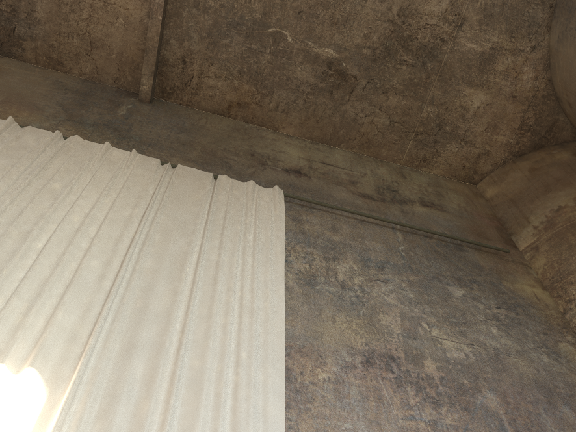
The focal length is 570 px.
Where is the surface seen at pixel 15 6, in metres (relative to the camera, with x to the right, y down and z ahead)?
(-4.40, -3.35, 9.77)

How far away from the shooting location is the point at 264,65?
10.2m

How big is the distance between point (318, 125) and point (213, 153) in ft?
8.22

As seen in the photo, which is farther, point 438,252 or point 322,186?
point 322,186

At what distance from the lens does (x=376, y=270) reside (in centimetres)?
718

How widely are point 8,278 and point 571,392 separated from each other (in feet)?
18.9

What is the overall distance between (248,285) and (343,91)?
5.62 meters

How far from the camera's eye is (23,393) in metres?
3.87

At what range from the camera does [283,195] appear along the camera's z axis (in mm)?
7968

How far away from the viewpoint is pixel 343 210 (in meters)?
8.27

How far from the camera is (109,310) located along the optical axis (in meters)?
4.89

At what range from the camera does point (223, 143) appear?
949 centimetres

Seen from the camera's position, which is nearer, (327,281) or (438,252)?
(327,281)

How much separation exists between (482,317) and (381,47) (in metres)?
5.25

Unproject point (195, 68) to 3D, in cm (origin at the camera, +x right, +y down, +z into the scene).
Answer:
(-159, -251, 1022)

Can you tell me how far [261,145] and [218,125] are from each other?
872mm

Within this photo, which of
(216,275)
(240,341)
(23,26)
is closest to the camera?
(240,341)

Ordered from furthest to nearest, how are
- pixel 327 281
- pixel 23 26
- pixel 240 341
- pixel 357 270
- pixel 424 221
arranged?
pixel 23 26
pixel 424 221
pixel 357 270
pixel 327 281
pixel 240 341

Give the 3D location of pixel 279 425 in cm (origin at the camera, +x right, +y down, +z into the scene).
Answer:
(-6, 162, 429)

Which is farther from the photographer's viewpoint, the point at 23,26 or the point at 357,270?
the point at 23,26

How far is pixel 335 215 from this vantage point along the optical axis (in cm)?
827

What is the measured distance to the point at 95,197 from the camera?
6544 mm

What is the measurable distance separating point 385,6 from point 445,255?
14.3ft
